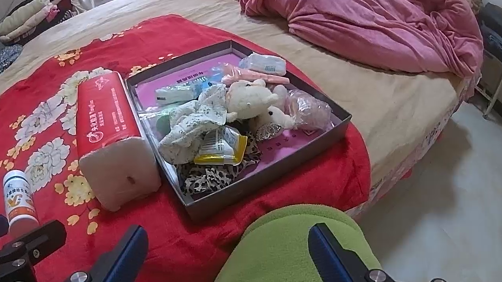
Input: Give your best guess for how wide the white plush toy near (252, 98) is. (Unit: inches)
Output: 2.1 inches, roughly.
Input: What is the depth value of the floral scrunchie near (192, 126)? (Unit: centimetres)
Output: I'd estimate 22.9 centimetres.
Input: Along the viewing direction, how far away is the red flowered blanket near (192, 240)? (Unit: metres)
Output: 0.224 metres from the camera.
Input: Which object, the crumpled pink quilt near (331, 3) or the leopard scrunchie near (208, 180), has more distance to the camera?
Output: the crumpled pink quilt
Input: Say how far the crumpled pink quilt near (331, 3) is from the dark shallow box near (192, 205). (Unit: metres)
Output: Estimated: 0.500 metres.
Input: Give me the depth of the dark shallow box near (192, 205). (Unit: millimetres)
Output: Roughly 217 millimetres from the viewpoint.
